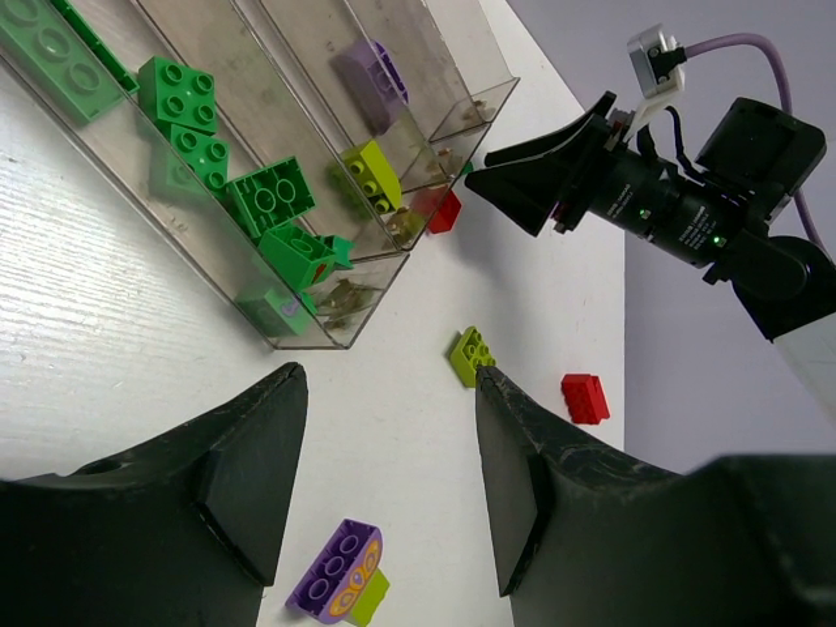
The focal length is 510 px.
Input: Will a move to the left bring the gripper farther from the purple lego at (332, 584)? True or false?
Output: false
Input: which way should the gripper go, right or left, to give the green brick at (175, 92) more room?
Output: right
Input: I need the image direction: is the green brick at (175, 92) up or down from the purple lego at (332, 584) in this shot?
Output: up
